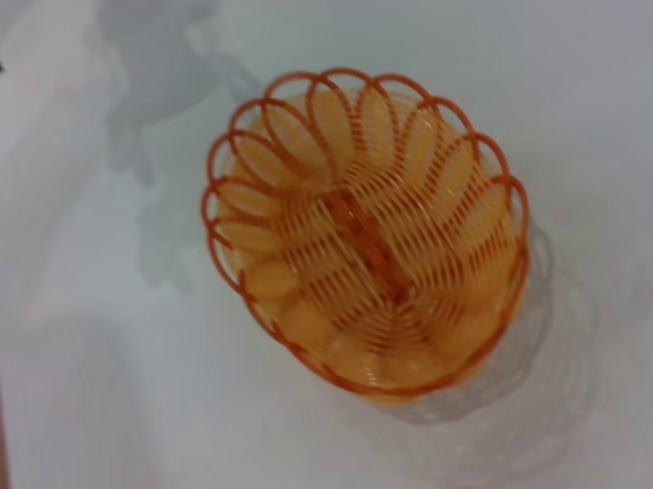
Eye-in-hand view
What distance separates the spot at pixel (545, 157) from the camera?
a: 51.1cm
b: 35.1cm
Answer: b
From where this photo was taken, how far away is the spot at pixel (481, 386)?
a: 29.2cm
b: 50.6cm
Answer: a
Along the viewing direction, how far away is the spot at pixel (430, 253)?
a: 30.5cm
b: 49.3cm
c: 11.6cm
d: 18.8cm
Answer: a
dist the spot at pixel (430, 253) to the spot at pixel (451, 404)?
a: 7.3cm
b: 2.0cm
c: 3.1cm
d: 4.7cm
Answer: a
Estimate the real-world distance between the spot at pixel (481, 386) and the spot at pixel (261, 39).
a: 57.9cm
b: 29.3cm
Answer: b
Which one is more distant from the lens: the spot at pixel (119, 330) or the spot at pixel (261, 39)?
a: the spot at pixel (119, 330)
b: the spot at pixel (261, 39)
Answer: b
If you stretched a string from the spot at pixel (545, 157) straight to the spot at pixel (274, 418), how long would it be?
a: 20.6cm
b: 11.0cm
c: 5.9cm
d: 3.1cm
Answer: a
